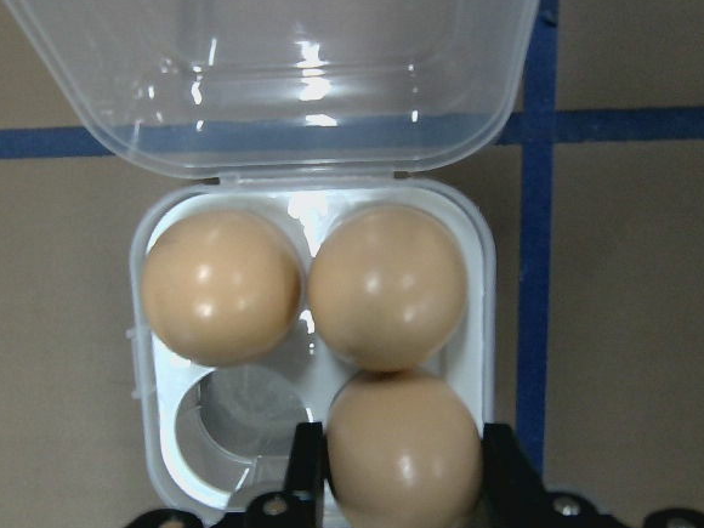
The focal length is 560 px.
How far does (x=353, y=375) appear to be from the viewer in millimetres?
161

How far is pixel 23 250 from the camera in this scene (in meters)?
0.20

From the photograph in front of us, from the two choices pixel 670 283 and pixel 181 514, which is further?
pixel 670 283

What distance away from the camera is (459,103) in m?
0.18

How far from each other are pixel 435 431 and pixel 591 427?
0.08m

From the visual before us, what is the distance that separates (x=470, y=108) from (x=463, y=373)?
0.273ft

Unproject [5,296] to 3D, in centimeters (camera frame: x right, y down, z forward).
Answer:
(-12.2, 1.2, 19.7)

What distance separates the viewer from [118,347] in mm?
197

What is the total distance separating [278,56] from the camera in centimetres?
18.0

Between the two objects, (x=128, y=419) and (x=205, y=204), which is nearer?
(x=205, y=204)

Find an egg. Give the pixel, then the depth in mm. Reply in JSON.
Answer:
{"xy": [403, 461], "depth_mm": 136}

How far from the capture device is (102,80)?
0.18 m

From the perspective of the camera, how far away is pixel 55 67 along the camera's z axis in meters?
0.19

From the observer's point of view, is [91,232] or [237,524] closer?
[237,524]

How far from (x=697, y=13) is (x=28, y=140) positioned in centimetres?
21.8

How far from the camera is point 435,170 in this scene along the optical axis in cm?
18.3

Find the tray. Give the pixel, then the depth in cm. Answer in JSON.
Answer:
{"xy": [481, 347], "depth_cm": 15.9}

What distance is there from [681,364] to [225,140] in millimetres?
168

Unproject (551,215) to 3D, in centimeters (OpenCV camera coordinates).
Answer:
(6.5, -1.6, 18.3)
